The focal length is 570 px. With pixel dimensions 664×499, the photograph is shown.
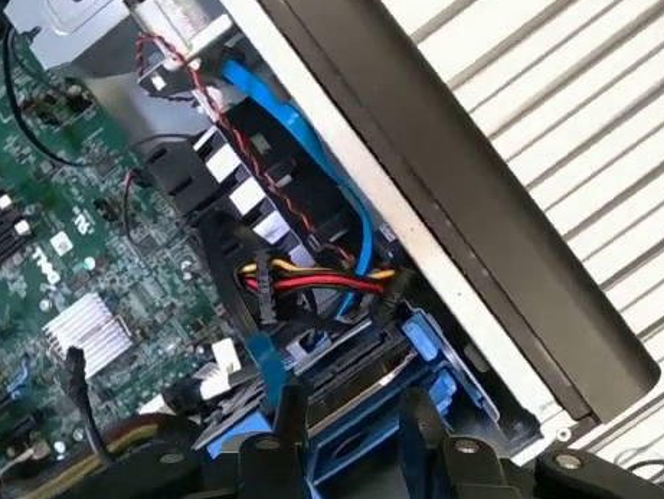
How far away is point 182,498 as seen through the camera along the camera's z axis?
0.313 ft

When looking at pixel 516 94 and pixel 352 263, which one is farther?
pixel 516 94

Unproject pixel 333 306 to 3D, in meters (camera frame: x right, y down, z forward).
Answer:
(0.001, 0.028, 0.279)

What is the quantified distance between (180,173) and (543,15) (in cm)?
25.9

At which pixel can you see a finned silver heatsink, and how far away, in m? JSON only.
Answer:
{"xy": [84, 330], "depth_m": 0.362}

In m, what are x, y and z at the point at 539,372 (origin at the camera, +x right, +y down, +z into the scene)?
(0.074, 0.044, 0.204)

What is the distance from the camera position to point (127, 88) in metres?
0.38

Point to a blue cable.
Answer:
(298,139)

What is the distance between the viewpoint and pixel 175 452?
4.08 inches

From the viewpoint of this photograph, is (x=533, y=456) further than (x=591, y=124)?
No

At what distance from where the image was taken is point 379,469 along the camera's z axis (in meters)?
0.27

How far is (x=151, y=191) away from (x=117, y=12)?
11.8 centimetres

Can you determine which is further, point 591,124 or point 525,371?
point 591,124

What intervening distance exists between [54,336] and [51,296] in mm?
28

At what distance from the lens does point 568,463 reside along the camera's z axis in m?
0.10

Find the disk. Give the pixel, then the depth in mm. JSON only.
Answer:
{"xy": [372, 388], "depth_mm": 227}

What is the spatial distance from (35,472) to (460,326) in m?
0.24

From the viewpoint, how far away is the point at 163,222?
36.8 cm

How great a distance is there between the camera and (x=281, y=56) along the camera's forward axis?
20.9 centimetres

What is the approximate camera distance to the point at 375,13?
20.8cm
